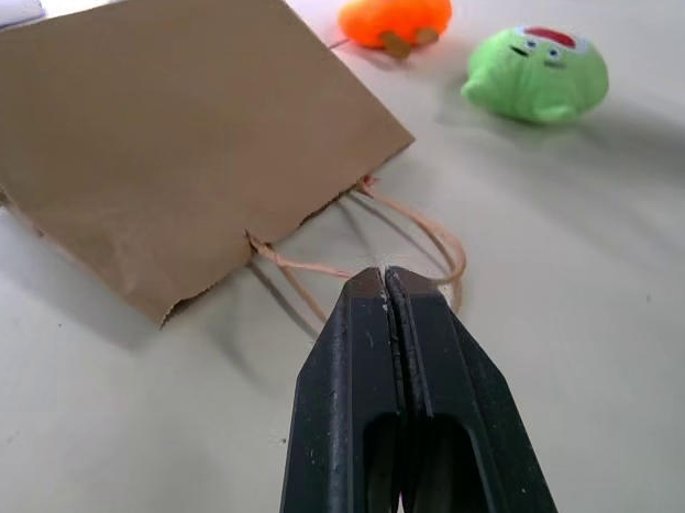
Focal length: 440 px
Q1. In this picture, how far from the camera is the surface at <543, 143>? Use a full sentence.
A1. Measured from the camera, the surface at <543, 143> is 307 millimeters away.

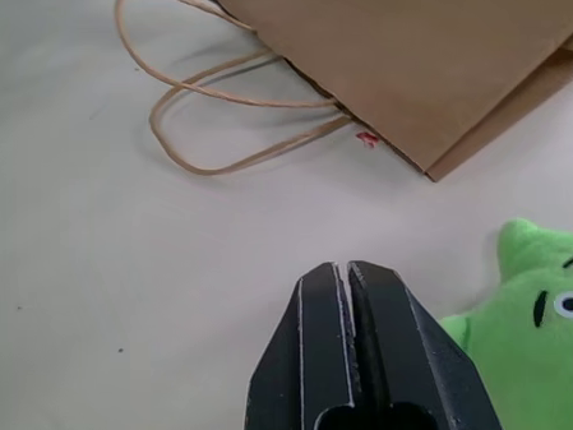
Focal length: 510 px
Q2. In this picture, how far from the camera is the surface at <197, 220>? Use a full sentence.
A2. Measured from the camera, the surface at <197, 220> is 241 millimeters away.

